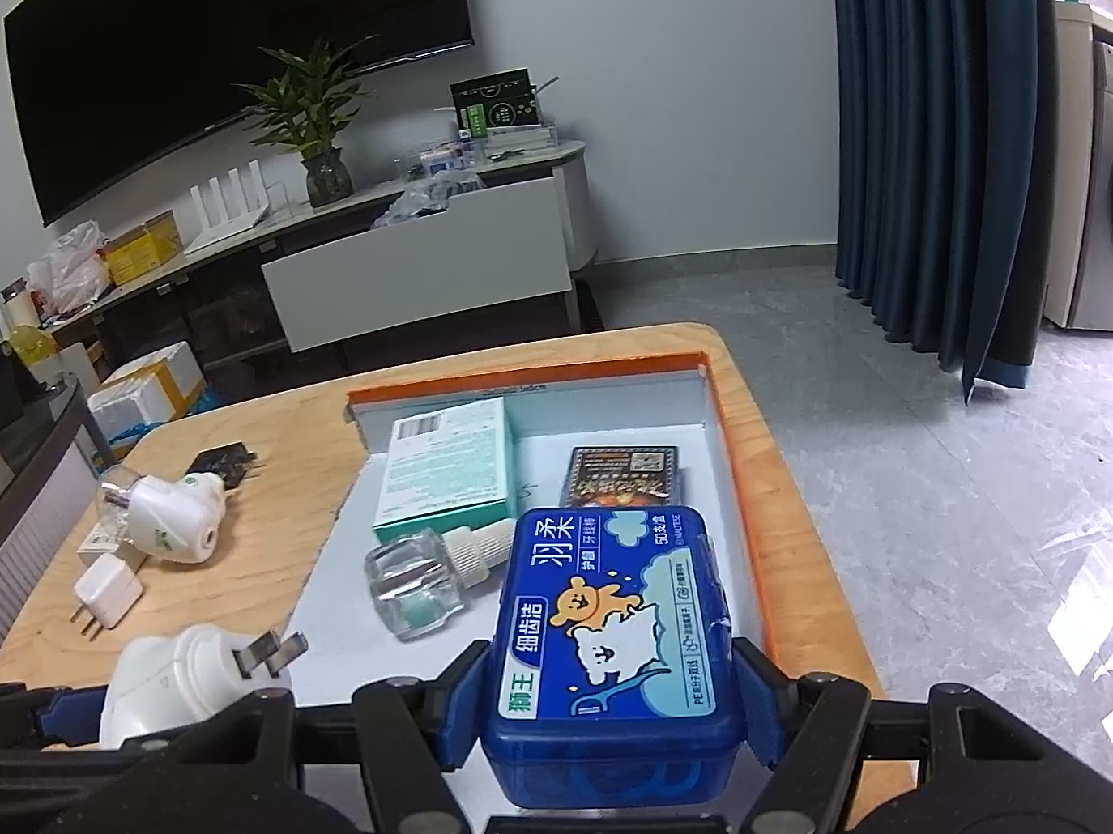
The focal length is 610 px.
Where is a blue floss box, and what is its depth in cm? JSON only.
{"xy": [613, 702], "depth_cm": 11.2}
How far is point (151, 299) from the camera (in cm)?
106.4
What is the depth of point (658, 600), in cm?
13.4
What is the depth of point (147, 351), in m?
1.126
